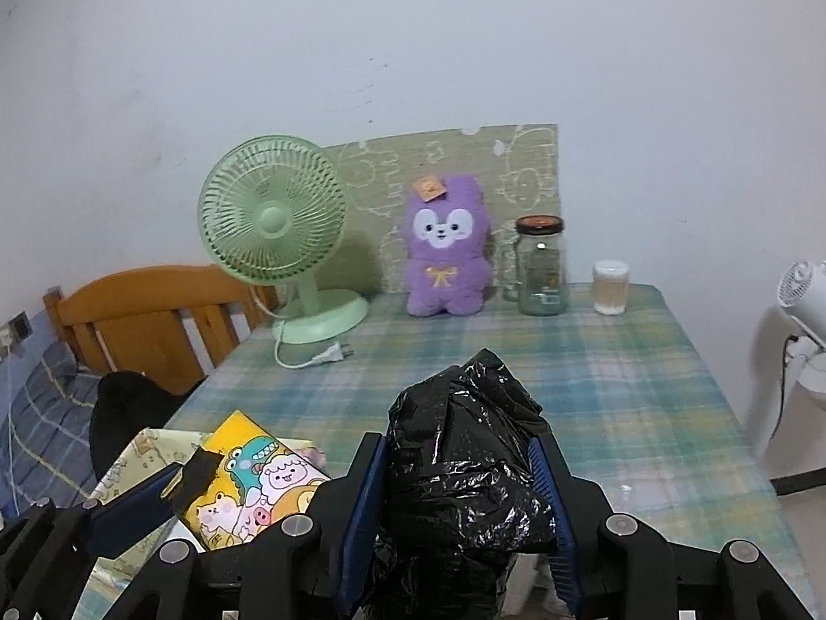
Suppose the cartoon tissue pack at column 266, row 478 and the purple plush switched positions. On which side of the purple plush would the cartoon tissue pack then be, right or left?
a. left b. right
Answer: b.
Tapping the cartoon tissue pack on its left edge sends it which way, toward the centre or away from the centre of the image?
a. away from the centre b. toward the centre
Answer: b.
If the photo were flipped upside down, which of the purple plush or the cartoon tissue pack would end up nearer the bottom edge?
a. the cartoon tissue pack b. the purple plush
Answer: b.
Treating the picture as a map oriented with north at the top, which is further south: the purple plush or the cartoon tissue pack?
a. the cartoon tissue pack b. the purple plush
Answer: a.
